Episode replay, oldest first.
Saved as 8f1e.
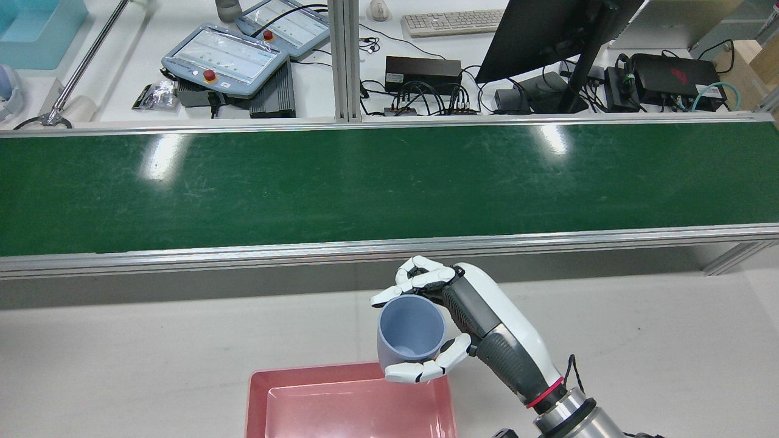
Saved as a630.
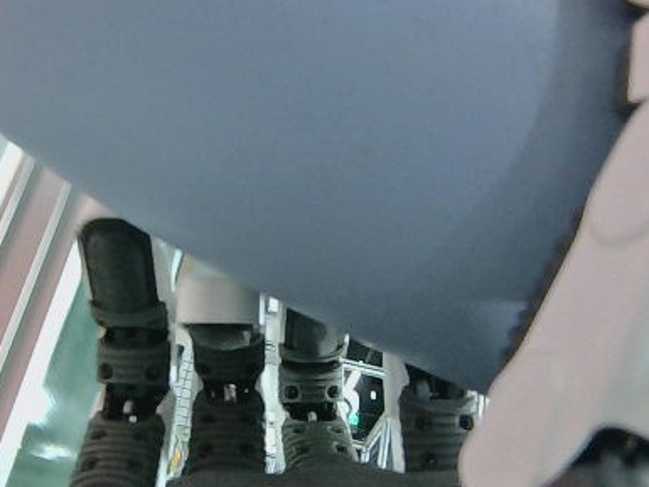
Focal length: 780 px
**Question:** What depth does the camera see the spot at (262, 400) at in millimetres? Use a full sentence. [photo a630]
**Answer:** The range from the camera to the spot at (262, 400) is 191mm.

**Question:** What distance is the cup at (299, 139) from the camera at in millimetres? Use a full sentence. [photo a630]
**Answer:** The camera sees the cup at (299, 139) at a depth of 97mm.

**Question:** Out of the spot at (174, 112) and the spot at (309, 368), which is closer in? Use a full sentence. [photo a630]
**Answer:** Of the two, the spot at (174, 112) and the spot at (309, 368), the one nearest the camera is the spot at (174, 112).

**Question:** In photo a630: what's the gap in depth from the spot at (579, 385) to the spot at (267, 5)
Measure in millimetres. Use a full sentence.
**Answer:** How much farther the spot at (267, 5) is than the spot at (579, 385) from the camera: 22mm.

